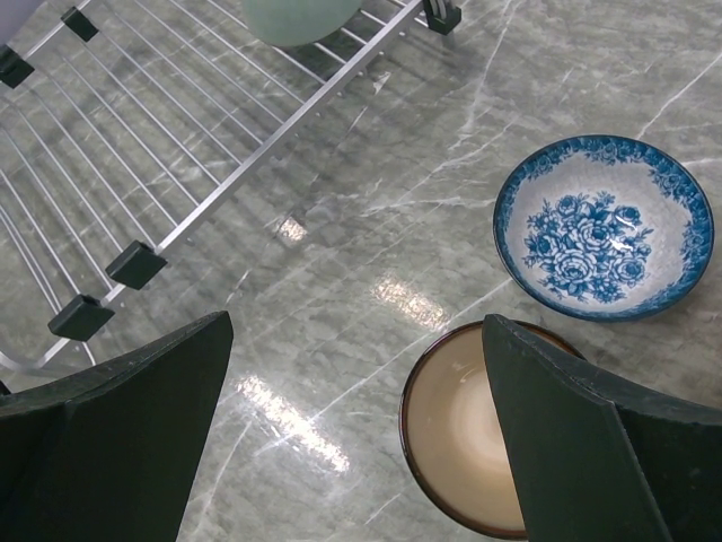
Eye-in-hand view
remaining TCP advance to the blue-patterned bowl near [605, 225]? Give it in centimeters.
The forward offset of the blue-patterned bowl near [605, 225] from the gripper's fingertips along the gripper's axis is 13.5 cm.

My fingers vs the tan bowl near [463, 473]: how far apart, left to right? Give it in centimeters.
With respect to the gripper tips, the lateral displacement of the tan bowl near [463, 473] is 6.1 cm to the right.

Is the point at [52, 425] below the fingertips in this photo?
Yes.

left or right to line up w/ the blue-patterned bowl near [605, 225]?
For alignment with the blue-patterned bowl near [605, 225], the direction of travel is right.

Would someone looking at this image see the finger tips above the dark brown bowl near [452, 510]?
Yes.

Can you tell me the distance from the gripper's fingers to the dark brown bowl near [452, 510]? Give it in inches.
From the end effector fingertips to the dark brown bowl near [452, 510] it is 5.7 in.

